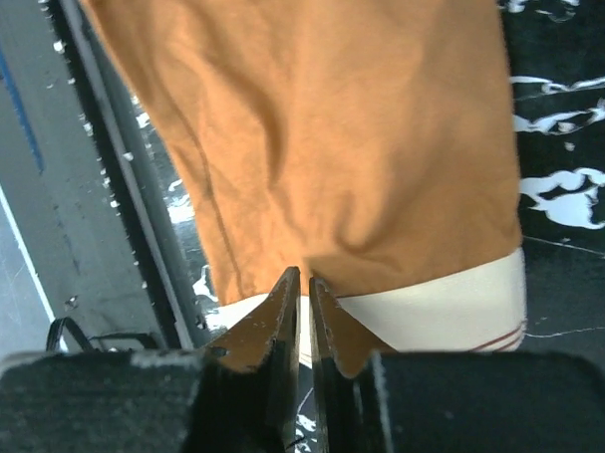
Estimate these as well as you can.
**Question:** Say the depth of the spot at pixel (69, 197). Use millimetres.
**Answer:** approx. 270 mm

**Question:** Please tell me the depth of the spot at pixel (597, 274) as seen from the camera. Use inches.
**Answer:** approx. 5.7 in

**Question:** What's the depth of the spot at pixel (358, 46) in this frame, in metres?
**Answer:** approx. 0.137 m

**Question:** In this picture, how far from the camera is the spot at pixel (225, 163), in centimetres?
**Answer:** approx. 18.8 cm

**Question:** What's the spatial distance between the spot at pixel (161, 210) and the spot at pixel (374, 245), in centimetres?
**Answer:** approx. 16.2 cm

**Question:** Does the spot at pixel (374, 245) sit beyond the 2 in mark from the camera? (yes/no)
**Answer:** yes

